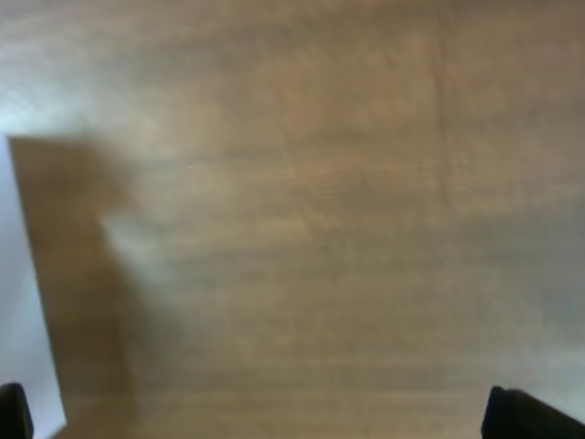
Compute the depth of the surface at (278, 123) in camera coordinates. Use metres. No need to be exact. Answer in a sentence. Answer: That's 0.26 m.
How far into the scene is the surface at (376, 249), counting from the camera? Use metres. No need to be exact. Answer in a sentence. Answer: Its depth is about 0.26 m.
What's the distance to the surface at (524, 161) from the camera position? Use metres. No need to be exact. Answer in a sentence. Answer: I'd estimate 0.25 m.
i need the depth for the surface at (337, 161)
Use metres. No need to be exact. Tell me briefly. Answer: Roughly 0.26 m from the viewpoint.
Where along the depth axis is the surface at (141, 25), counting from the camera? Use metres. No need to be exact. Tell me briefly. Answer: Approximately 0.26 m.
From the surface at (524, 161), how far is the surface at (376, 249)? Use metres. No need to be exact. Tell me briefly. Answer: Best guess: 0.09 m.
